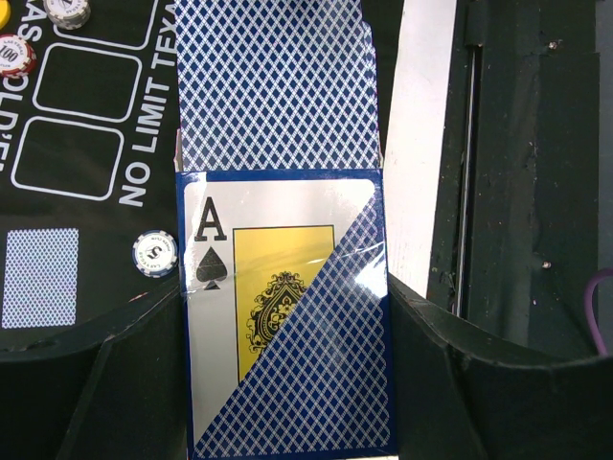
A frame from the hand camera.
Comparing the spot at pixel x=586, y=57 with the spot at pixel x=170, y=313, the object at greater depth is the spot at pixel x=586, y=57.
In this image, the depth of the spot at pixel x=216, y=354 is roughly 11 centimetres.
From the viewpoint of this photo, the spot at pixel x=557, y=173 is 39 centimetres away.
